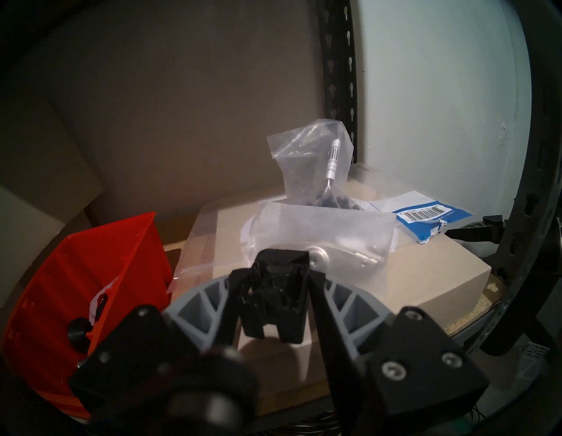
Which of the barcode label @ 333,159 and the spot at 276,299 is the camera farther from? The barcode label @ 333,159 is farther.
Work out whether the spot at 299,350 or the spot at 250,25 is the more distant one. My answer is the spot at 250,25.
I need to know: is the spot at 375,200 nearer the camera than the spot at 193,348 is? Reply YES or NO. NO.
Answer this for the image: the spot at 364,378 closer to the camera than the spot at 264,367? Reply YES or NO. YES.
